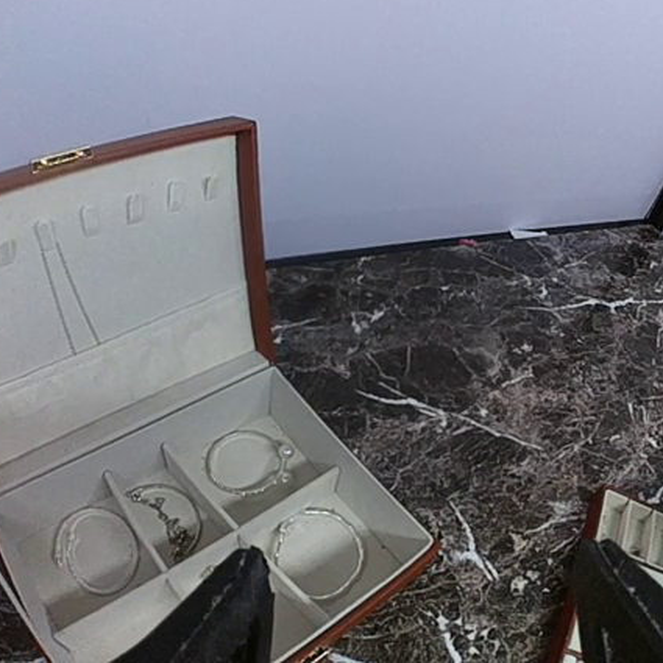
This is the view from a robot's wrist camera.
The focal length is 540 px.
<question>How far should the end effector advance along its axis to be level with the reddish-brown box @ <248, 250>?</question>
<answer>254 mm</answer>
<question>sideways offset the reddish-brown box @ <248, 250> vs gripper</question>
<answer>left 110 mm</answer>
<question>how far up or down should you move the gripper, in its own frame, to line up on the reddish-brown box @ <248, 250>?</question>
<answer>down 25 mm</answer>
